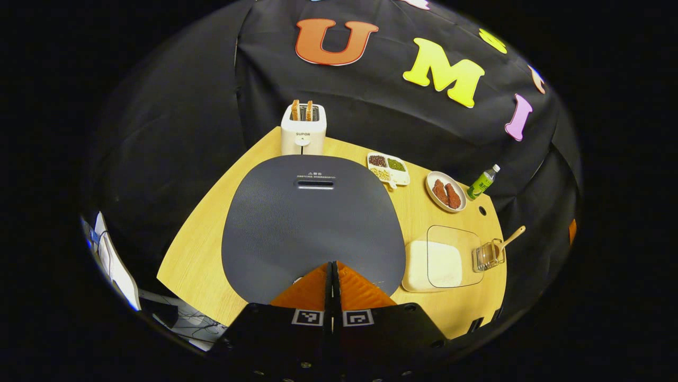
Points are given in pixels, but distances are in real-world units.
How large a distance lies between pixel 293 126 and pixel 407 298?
500 mm

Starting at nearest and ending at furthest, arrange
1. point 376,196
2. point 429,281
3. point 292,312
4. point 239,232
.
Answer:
point 292,312, point 239,232, point 376,196, point 429,281

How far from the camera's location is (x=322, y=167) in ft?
0.667

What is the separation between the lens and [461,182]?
0.733 metres

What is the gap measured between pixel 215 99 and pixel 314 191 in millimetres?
704

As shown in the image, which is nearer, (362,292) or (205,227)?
(362,292)

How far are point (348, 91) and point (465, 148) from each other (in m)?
0.599

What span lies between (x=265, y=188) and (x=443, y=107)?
0.710 meters

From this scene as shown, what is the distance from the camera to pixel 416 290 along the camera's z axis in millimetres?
260

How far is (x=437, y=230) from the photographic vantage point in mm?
316

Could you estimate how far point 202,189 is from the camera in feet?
2.111

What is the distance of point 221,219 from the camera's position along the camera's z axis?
319mm

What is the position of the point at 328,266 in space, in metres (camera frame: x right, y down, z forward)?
(-0.007, 0.069, 0.129)

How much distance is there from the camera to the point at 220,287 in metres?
0.221

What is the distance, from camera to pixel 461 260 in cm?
31.9

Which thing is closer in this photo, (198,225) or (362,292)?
(362,292)

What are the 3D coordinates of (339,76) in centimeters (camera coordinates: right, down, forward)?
(0.9, -49.4, 48.7)

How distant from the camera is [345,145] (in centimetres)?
59.1

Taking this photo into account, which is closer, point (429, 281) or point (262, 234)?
point (262, 234)

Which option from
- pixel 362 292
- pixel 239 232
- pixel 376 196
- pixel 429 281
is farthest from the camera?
pixel 429 281

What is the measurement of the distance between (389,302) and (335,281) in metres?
0.045

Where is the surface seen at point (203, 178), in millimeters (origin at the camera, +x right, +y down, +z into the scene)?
(-638, -83, 619)

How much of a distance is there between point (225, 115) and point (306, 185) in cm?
70.8
